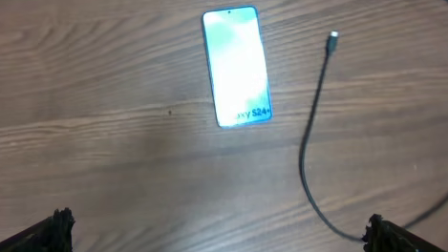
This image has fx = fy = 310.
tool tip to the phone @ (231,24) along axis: 36 cm.
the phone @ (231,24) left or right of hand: Right.
